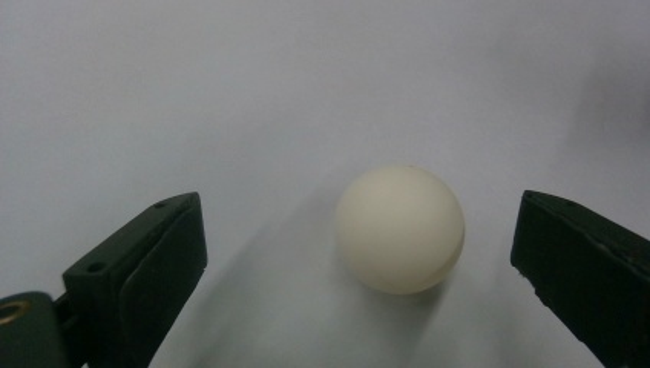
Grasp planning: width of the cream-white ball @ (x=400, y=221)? 0.037 m
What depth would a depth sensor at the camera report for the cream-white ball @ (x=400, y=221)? 0.090 m
